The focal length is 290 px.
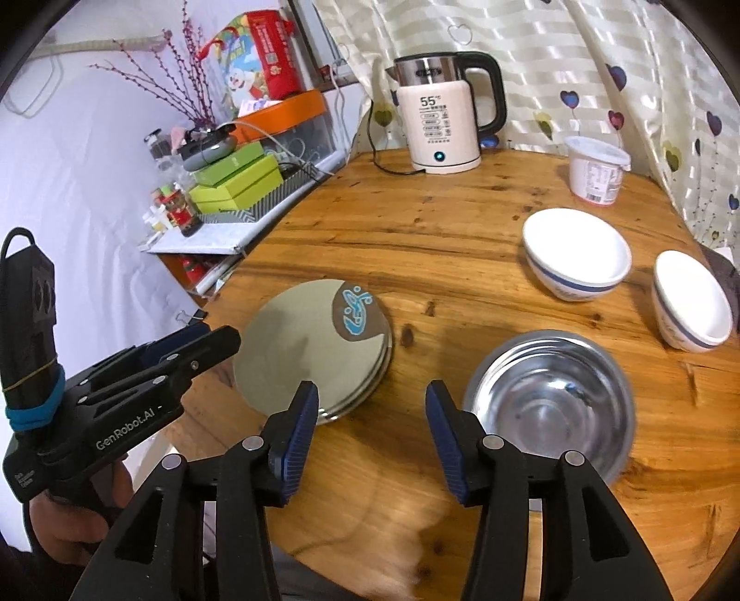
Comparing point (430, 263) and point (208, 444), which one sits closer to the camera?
point (208, 444)

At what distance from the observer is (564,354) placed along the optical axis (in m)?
0.175

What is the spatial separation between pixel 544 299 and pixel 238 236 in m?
0.551

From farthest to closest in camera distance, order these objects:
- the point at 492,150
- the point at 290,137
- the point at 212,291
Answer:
the point at 212,291, the point at 290,137, the point at 492,150

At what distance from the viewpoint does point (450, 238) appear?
1.119ft

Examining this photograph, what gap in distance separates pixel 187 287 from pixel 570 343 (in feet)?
4.129

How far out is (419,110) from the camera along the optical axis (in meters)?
0.396

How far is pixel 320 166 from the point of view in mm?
695

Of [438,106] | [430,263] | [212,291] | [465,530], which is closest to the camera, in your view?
[465,530]

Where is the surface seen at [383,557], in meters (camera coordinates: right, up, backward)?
(0.010, -0.170, -0.144)

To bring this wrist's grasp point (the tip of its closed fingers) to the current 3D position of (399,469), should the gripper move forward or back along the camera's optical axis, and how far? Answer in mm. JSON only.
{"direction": "forward", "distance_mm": 58}

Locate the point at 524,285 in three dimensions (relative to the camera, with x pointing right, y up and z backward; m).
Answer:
(0.160, 0.029, -0.263)

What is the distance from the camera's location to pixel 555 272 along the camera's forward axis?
19.2 centimetres

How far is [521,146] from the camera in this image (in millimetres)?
493

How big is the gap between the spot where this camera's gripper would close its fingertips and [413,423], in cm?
10.0

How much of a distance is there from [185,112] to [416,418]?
1.094m

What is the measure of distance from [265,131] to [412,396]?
697 millimetres

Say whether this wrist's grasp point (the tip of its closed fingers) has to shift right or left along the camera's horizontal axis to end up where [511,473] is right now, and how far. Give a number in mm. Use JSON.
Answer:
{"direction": "right", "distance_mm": 37}

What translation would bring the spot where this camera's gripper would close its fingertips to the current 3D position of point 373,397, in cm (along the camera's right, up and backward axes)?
(0.3, -3.4, -10.4)

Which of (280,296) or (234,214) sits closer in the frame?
(280,296)

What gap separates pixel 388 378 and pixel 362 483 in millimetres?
92

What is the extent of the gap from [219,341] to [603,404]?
0.876 feet

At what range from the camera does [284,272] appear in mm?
389

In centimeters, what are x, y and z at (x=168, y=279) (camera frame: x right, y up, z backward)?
(-84.2, 14.5, -97.0)

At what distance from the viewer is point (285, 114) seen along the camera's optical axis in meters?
0.556

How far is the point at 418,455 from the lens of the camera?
0.626 feet
